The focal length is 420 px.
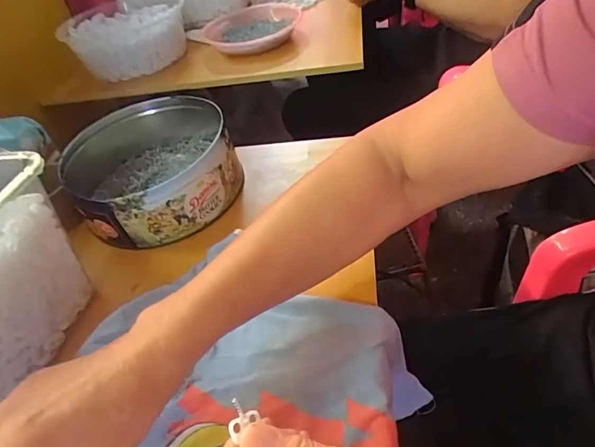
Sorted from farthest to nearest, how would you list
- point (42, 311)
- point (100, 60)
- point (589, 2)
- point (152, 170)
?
1. point (100, 60)
2. point (152, 170)
3. point (42, 311)
4. point (589, 2)

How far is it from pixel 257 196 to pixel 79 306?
0.21 meters

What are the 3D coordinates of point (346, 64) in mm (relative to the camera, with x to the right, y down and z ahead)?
(79, -255, 679)

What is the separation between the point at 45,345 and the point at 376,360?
0.28m

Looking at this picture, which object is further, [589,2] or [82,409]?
[82,409]

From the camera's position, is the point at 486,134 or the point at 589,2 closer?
the point at 589,2

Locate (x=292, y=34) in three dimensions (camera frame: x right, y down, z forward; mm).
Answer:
(-9, -346, 774)

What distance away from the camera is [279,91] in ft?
3.47

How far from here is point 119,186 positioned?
0.53 metres

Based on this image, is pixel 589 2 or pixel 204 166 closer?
pixel 589 2

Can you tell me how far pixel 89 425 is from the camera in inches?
9.08

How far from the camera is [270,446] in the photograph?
0.706 feet

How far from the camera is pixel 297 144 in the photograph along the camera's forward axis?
54.4 centimetres

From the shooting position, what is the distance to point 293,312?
359 mm

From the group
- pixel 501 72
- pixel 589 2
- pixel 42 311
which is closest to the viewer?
pixel 589 2

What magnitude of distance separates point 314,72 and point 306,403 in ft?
1.79

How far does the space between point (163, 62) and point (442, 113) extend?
686mm

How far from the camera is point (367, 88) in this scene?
0.77 m

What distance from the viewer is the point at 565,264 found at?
43.3cm

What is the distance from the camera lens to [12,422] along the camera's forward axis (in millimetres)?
223

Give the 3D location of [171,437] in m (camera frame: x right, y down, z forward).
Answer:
(-0.089, 0.152, 0.300)

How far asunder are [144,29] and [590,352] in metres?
0.81

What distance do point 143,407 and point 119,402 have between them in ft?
0.04
